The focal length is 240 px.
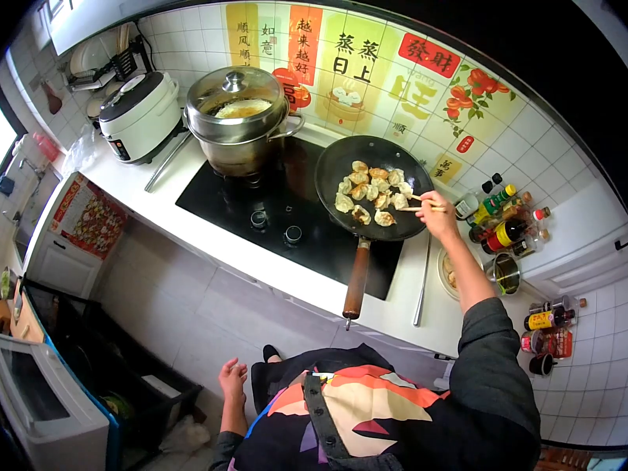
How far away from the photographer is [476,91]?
413mm

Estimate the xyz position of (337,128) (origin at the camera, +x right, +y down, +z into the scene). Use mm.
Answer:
(78, -365, 763)

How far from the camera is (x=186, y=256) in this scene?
1266mm

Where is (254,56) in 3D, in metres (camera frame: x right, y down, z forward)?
(-0.195, -0.569, 0.593)

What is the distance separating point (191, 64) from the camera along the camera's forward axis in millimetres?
677

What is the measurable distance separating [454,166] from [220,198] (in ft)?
2.795

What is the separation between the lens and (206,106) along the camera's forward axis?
59.3cm

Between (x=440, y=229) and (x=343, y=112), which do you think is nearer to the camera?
(x=440, y=229)

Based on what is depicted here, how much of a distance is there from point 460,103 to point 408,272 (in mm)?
504

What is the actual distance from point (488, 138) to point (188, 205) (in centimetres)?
92.9

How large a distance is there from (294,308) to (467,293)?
0.928 m

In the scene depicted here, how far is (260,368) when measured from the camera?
0.689 metres

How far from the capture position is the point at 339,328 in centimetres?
120.7

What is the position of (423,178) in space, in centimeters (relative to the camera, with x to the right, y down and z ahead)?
(30.2, -16.0, 61.1)

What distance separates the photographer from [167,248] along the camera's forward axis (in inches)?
52.93

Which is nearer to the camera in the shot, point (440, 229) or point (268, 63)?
point (440, 229)

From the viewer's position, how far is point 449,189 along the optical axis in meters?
0.758

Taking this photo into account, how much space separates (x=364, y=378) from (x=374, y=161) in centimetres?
59.4

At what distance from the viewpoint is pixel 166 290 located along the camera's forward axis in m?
1.228

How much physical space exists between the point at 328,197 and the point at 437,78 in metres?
0.430
